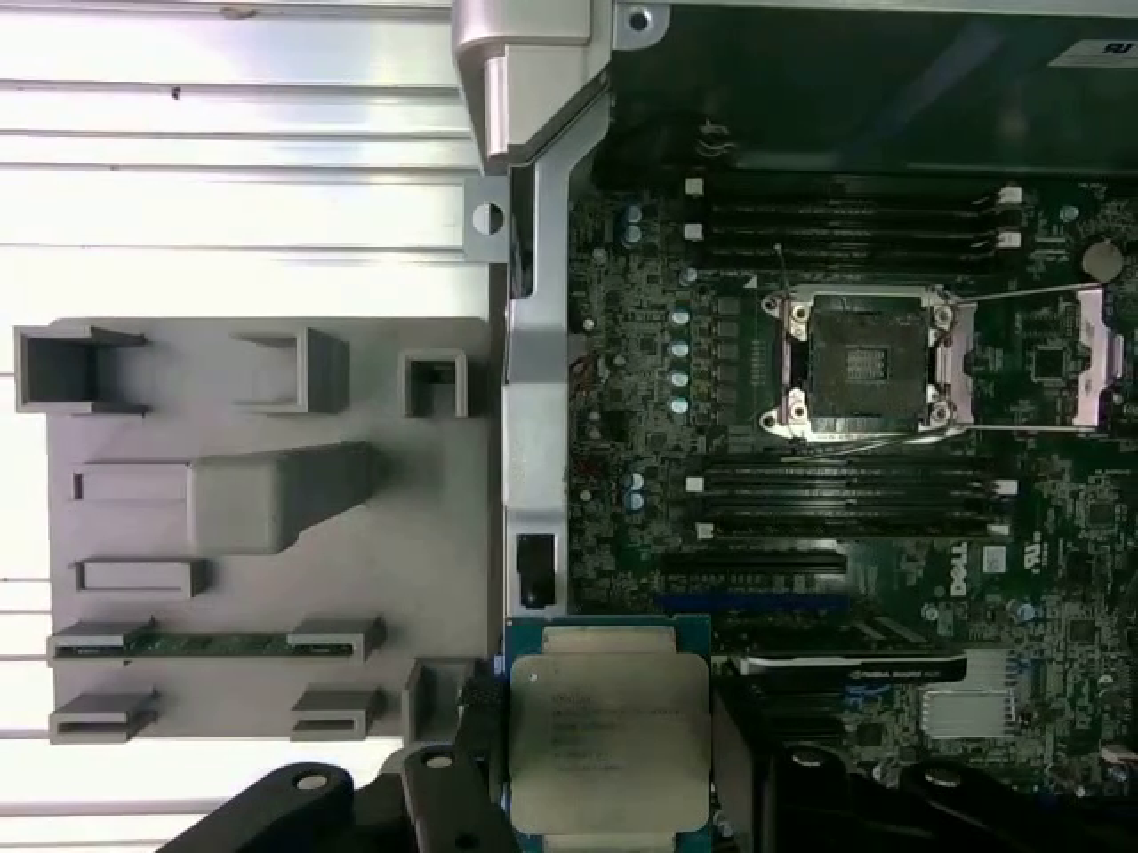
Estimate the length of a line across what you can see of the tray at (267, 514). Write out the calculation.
True span: about 21.4 cm
Edges: (49, 530), (490, 526)
Apparent span = sqrt((490 - 49)^2 + (530 - 526)^2) = 441 px
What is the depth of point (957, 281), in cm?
34.1
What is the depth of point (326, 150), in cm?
34.3
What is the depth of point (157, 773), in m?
0.353
